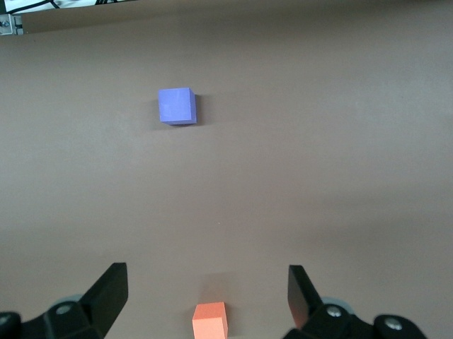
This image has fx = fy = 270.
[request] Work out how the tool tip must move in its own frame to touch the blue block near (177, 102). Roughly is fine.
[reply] About 8 centimeters to the left, 15 centimeters up and 36 centimeters forward.
